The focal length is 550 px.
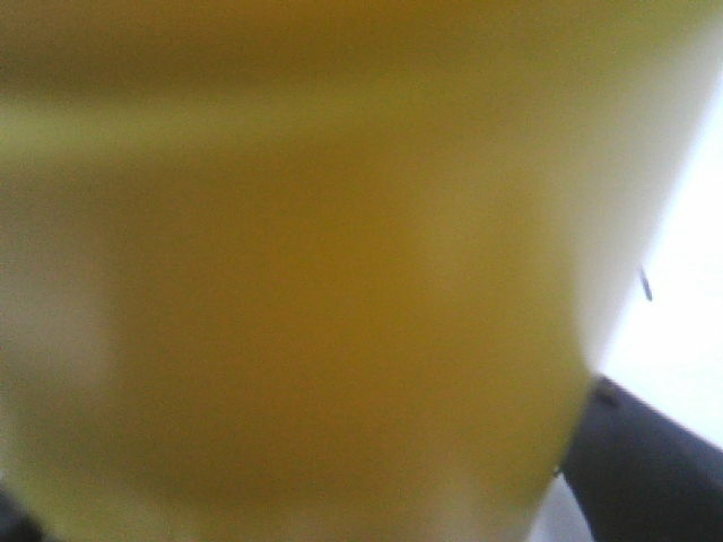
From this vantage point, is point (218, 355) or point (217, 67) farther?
point (217, 67)

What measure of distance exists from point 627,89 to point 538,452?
0.119 meters

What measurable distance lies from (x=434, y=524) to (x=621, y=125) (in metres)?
0.140

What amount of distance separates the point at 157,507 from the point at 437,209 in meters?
0.107

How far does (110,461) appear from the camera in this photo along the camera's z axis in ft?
0.492

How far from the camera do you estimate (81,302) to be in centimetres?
16.2

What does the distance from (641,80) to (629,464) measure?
0.428ft

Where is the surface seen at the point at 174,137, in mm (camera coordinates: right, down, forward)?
(-53, -35, 162)

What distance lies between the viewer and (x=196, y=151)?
0.519ft

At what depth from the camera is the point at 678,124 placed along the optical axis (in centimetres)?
25.6

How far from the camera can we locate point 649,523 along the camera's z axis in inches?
4.63

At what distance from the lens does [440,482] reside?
14.5 centimetres

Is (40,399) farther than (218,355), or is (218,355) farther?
(40,399)

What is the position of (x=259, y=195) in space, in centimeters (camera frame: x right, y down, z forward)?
(-2.7, -1.7, 15.1)

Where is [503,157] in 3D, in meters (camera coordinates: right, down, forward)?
(0.042, -0.029, 0.160)

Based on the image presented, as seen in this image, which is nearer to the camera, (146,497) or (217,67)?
(146,497)

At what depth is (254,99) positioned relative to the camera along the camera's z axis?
6.40 inches

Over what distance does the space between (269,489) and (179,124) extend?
104mm

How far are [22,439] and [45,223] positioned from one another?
6.6 centimetres

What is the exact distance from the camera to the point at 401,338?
14.6 cm

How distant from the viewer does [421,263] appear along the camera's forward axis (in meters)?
0.151
